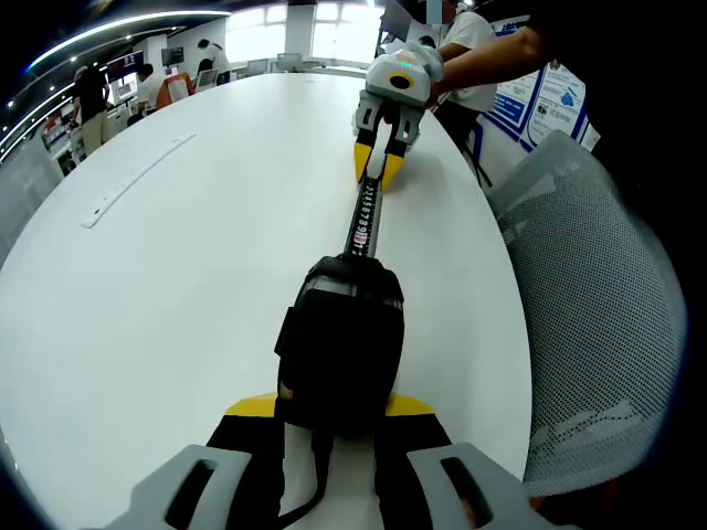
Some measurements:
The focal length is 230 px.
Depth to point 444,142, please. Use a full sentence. Relative to the camera, point 444,142 sits at a depth of 40.7 cm.
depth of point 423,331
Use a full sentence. From where the picture was taken, point 423,331 is about 17.1 cm away.
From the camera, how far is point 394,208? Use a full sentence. The camera is separated from point 394,208 by 25.0 cm.
